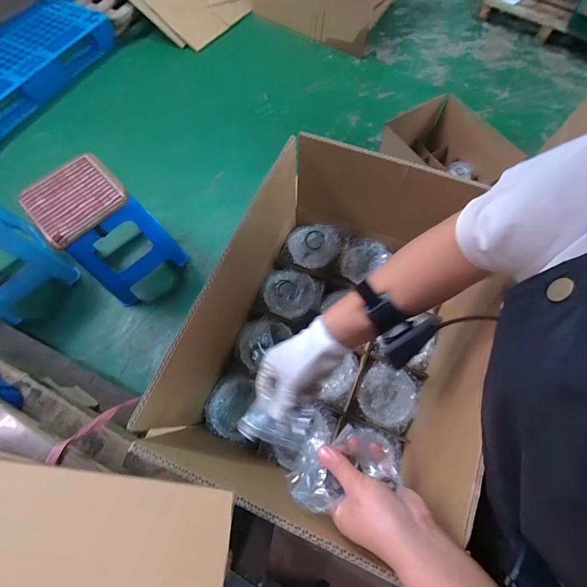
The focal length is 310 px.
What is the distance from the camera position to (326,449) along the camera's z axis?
1.129ft

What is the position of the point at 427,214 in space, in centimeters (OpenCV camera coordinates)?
(22.5, -13.2, 52.4)

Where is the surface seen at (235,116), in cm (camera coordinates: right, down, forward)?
(-33.9, -104.2, 183.9)

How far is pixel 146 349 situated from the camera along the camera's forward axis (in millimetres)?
1291

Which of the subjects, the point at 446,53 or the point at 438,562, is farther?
the point at 446,53

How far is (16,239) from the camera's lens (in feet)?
3.989

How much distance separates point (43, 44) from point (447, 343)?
2.636 meters

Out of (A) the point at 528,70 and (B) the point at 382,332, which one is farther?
(A) the point at 528,70

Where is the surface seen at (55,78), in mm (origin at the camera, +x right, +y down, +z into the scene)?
(-1355, -1223, 1782)

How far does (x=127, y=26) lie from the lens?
2005 millimetres

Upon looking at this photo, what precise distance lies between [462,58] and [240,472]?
7.900 ft

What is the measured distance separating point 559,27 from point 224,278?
101.24 inches

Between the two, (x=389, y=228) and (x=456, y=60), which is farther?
(x=456, y=60)

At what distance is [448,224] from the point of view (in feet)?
1.096

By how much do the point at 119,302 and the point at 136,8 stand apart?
188.9 centimetres

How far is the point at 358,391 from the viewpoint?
534mm

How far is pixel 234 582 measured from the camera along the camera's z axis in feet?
1.272

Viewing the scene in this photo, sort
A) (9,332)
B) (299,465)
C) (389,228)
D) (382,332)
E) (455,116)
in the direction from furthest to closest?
(455,116)
(9,332)
(389,228)
(299,465)
(382,332)

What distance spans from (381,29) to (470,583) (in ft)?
8.255

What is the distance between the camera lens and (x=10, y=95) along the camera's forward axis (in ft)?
5.376

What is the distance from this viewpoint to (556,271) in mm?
194

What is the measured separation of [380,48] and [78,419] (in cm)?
228.7

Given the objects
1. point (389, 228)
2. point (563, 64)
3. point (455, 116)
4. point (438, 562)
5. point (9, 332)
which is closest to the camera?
point (438, 562)
